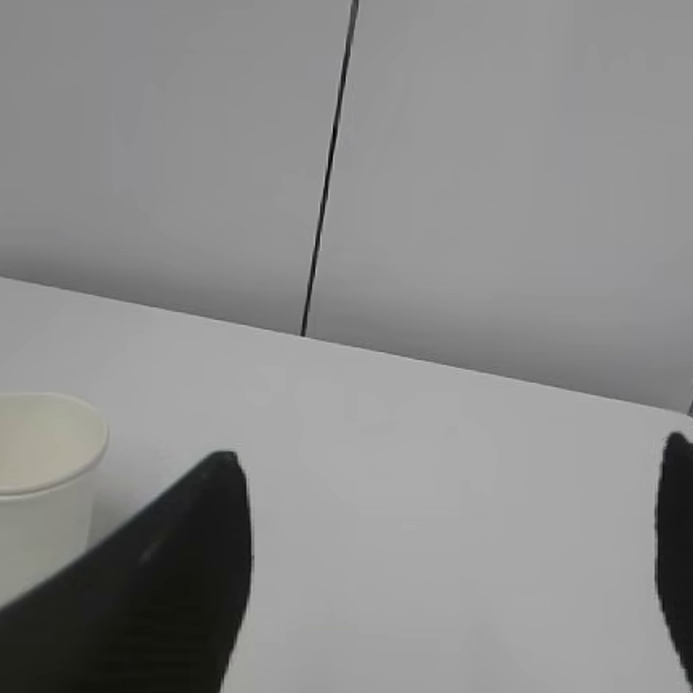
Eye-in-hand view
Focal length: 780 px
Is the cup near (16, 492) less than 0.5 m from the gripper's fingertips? yes
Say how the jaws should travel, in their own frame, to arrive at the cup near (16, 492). left 0.177 m, then down 0.120 m, then forward 0.174 m
